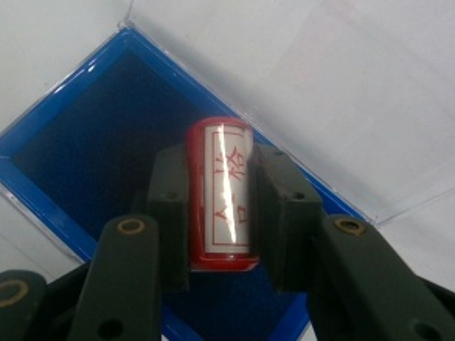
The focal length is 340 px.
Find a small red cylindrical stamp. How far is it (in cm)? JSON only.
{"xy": [219, 135], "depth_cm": 9.9}
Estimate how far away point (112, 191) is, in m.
0.13
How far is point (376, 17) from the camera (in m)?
0.18
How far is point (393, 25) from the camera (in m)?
0.18
